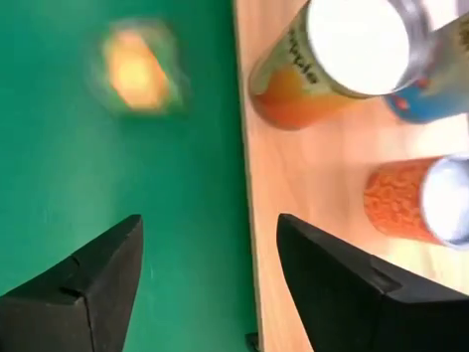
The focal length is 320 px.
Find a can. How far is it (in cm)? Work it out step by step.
Location: (434, 200)
Edge pixels: (435, 157), (435, 243)
Size in the image = 243 - 157 = 86 px
Real size ~ 5.6 cm
Depth = focal length * real size / size in the image = 320 * 5.6 / 86 = 20.8 cm
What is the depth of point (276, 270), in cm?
25.1
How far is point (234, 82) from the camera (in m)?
0.301
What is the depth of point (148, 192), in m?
0.288
